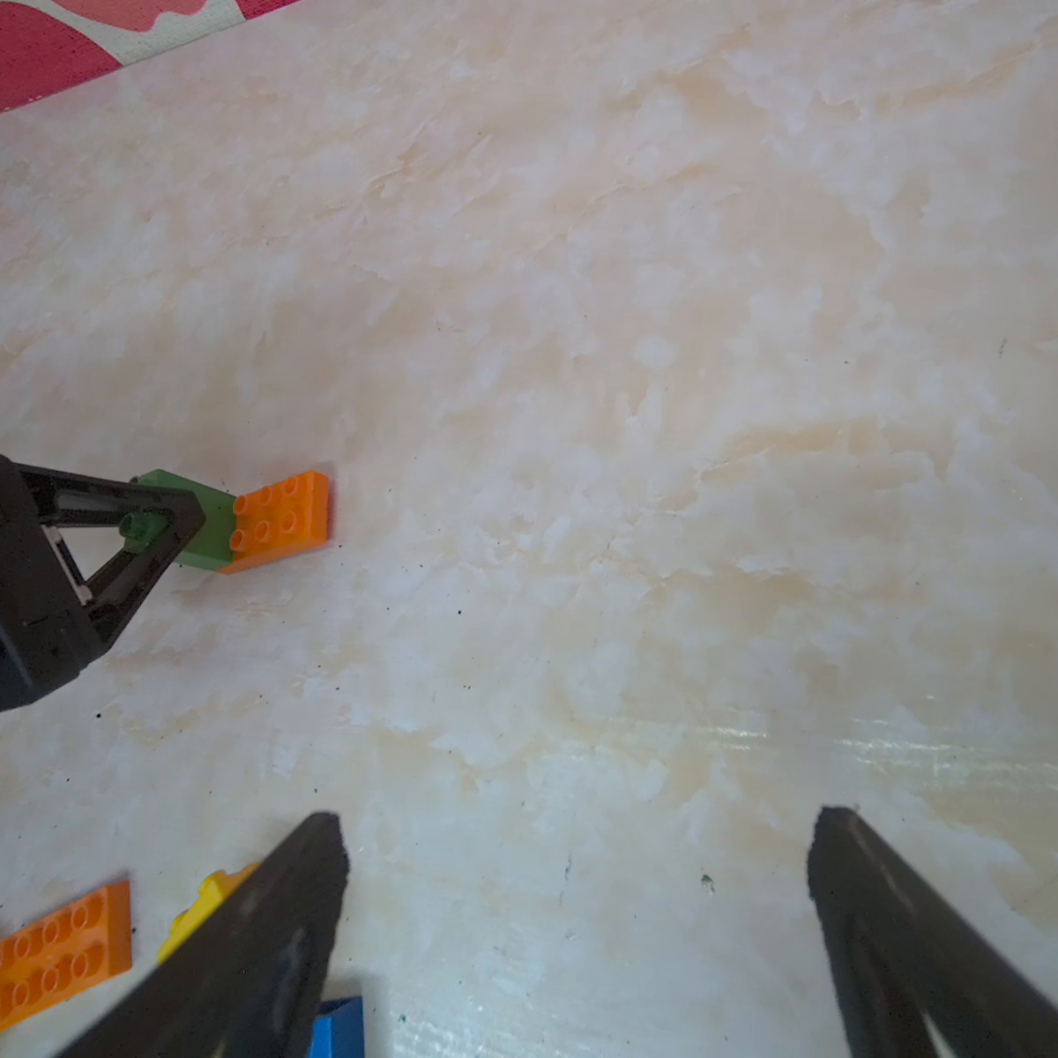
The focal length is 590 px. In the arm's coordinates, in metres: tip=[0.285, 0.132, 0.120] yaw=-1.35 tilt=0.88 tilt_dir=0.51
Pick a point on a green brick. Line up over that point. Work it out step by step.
Green brick: pixel (204, 535)
Going straight down, the gripper lands at: (686, 803)
Gap right in the picture: about -0.192 m
Gap up in the picture: about 0.093 m
Picture right, in the arm's axes = (cos(yaw), sin(yaw)) = (cos(-1.35), sin(-1.35)) = (0.219, -0.976)
Picture up, in the arm's axes = (-sin(yaw), cos(yaw)) = (0.976, 0.219)
Move = gap right * picture right + gap up * picture up = -0.192 * (0.219, -0.976) + 0.093 * (0.976, 0.219) = (0.049, 0.208) m
New position = tip + move = (0.285, 0.132) + (0.049, 0.208) = (0.334, 0.340) m
Length of the move = sqrt(0.049^2 + 0.208^2) = 0.214 m
Lined up already (within 0.02 m)? 0.214 >= 0.02, so no
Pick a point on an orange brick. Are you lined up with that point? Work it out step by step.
Orange brick: pixel (283, 522)
Going straight down, the gripper lands at: (686, 803)
Gap right in the picture: about -0.171 m
Gap up in the picture: about 0.104 m
Picture right, in the arm's axes = (cos(yaw), sin(yaw)) = (cos(-1.35), sin(-1.35)) = (0.219, -0.976)
Picture up, in the arm's axes = (-sin(yaw), cos(yaw)) = (0.976, 0.219)
Move = gap right * picture right + gap up * picture up = -0.171 * (0.219, -0.976) + 0.104 * (0.976, 0.219) = (0.064, 0.190) m
New position = tip + move = (0.285, 0.132) + (0.064, 0.190) = (0.349, 0.322) m
Length of the move = sqrt(0.064^2 + 0.190^2) = 0.200 m
Lined up (within 0.02 m)? 0.200 >= 0.02, so no
